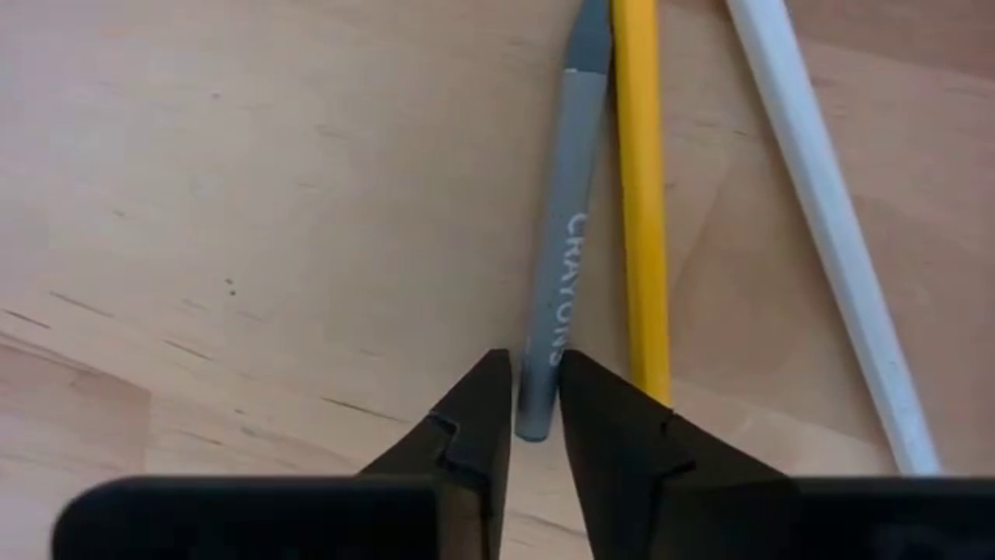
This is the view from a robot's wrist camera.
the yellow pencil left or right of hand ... right
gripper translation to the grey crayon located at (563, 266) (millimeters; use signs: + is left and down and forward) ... -3, -25, -5
